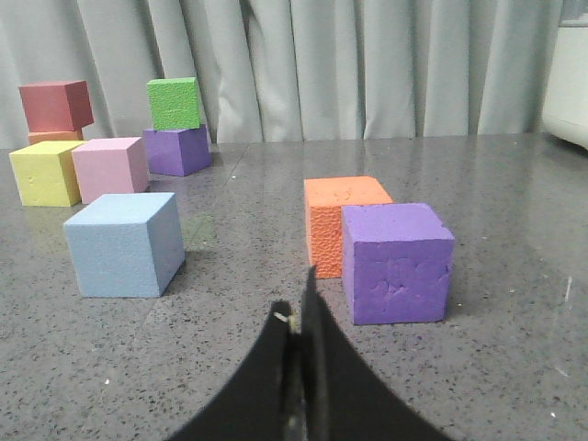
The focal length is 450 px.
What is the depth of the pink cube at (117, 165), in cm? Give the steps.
Real size ≈ 8.0 cm
Edges: (76, 174), (146, 159)
Apparent size = √((146 − 76)² + (174 − 159)²) = 72 px
Depth = focal length × real size ÷ apparent size = 450 × 8.0 ÷ 72 = 50.0 cm
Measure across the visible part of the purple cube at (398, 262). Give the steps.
Real size ≈ 7.9 cm
Edges: (396, 204), (400, 321)
Apparent size = √((400 − 396)² + (321 − 204)²) = 117 px
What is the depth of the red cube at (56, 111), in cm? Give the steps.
Real size ≈ 6.3 cm
Edges: (54, 81), (58, 130)
Apparent size = √((58 − 54)² + (130 − 81)²) = 49 px
Depth = focal length × real size ÷ apparent size = 450 × 6.3 ÷ 49 = 57.9 cm
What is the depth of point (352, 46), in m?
0.724
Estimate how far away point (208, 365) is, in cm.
25.7
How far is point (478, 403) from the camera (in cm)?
22.4
